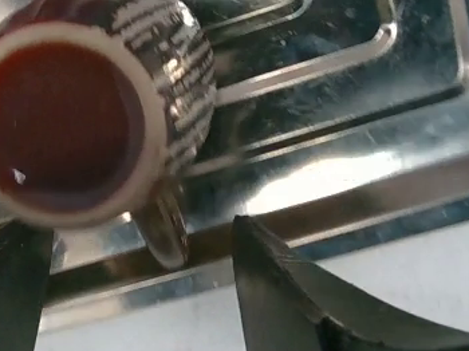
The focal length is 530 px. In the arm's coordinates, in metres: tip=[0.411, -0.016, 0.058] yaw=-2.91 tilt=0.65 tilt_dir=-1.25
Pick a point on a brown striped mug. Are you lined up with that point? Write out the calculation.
Brown striped mug: pixel (86, 101)
Going straight down, the gripper lands at: (157, 181)
Error right in the image ≈ -0.007 m
Error up in the image ≈ 0.039 m
Image right, in the arm's axes = (cos(yaw), sin(yaw)) = (cos(-2.91), sin(-2.91)) = (-0.973, -0.230)
Image up, in the arm's axes = (-sin(yaw), cos(yaw)) = (0.230, -0.973)
Move = error right × image right + error up × image up = -0.007 × (-0.973, -0.230) + 0.039 × (0.230, -0.973) = (0.016, -0.036) m
Target = tip + move = (0.411, -0.016) + (0.016, -0.036) = (0.427, -0.052) m
Distance to move = √(0.016² + (-0.036)²) = 0.039 m
Lined up (within 0.02 m)? 0.039 ≥ 0.02, so no
